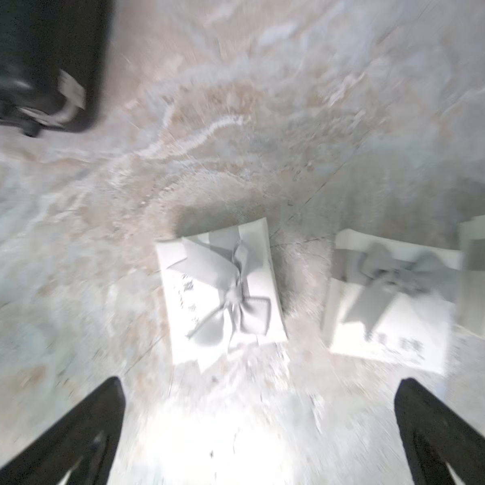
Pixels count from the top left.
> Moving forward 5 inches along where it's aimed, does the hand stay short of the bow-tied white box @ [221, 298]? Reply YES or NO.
NO
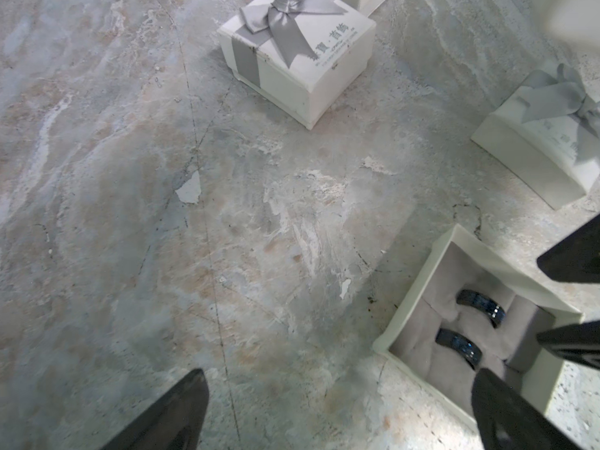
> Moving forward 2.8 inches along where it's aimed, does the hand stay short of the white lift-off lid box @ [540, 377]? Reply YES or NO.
NO
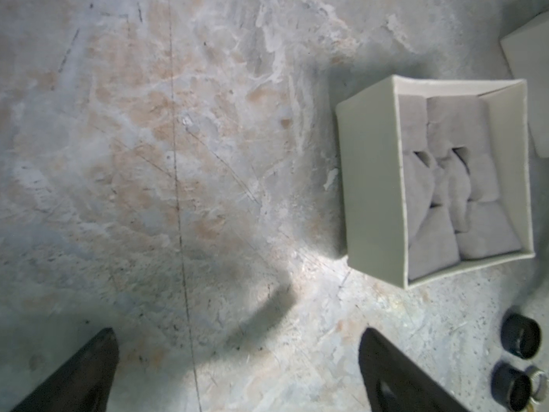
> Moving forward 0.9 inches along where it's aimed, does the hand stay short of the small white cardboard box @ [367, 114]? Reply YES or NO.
YES
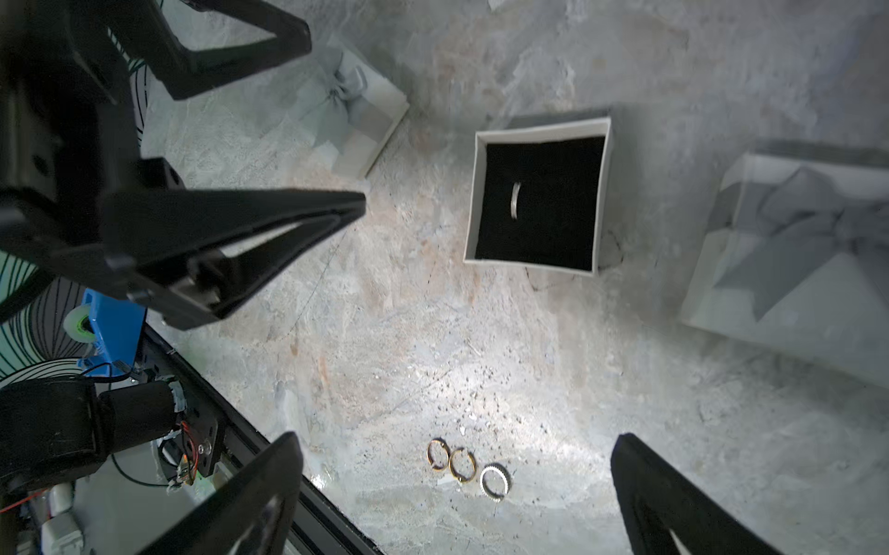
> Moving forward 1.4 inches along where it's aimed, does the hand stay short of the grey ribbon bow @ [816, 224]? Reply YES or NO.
YES
